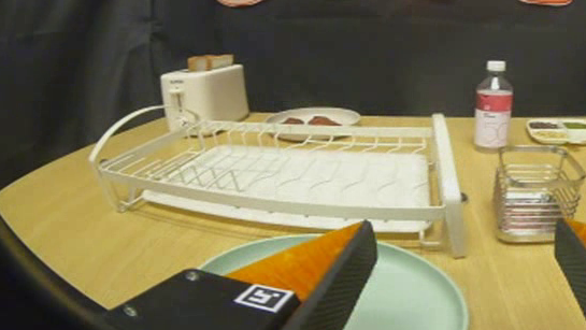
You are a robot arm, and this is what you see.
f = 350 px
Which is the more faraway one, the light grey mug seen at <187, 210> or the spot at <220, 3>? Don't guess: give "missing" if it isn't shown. missing
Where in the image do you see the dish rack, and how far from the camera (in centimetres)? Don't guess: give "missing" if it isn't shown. <297, 178>, 51.8cm
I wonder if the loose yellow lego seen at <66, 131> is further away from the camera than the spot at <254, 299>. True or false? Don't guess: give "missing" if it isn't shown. missing
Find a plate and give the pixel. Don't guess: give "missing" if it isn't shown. <402, 314>
